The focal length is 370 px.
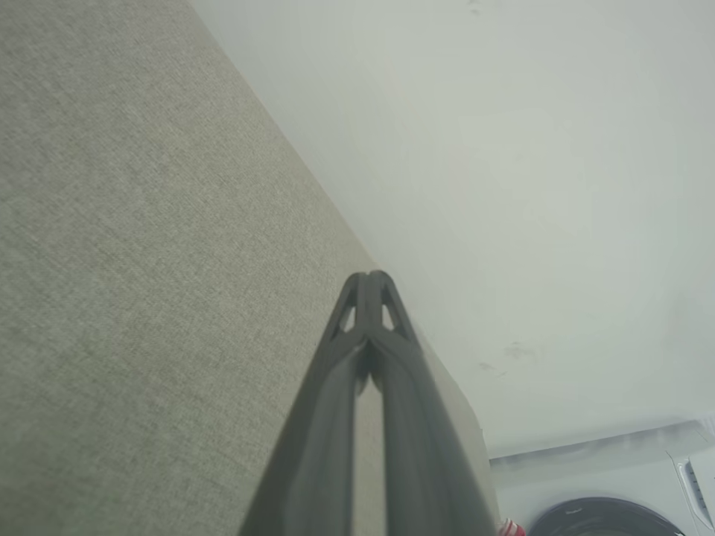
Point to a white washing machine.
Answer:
(663,483)

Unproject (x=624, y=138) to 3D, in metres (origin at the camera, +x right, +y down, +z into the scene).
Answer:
(0.429, -0.209, 0.536)

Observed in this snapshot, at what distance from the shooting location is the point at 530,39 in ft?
1.56

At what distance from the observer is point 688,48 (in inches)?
17.72

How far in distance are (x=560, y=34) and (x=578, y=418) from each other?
1002 millimetres

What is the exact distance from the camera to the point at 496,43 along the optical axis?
48.4 cm

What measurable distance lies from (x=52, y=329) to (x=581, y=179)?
689mm

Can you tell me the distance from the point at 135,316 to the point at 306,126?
49.0 centimetres

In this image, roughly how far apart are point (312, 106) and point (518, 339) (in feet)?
2.20

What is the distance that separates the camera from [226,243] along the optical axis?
0.24m

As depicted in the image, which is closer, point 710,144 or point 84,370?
point 84,370

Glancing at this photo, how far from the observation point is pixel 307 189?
0.37 meters

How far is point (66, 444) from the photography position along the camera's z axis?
0.14 m

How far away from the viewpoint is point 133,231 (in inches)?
7.31

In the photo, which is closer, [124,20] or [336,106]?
[124,20]

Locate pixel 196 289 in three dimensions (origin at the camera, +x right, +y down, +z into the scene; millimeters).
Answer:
(-87, 11, 205)

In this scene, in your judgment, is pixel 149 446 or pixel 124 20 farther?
pixel 124 20

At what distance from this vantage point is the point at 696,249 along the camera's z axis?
25.18 inches
